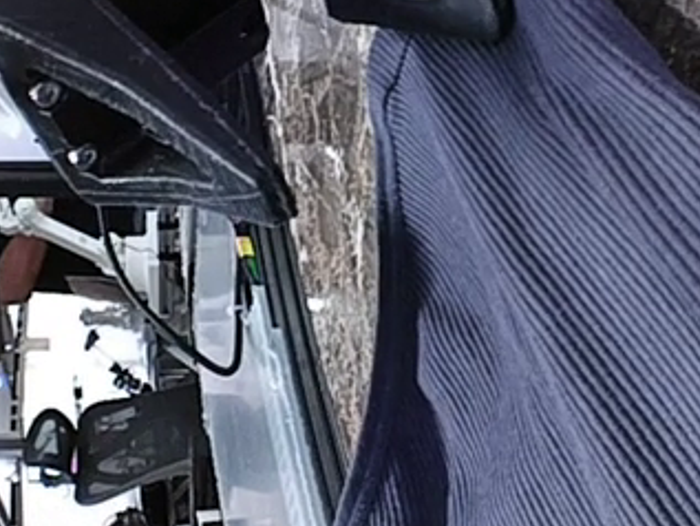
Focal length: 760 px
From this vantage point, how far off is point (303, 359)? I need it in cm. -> 37.7 centimetres.
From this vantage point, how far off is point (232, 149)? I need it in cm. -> 13.4 centimetres.
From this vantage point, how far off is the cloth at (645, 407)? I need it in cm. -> 11.2 centimetres.
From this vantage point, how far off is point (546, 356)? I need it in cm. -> 13.3 centimetres.
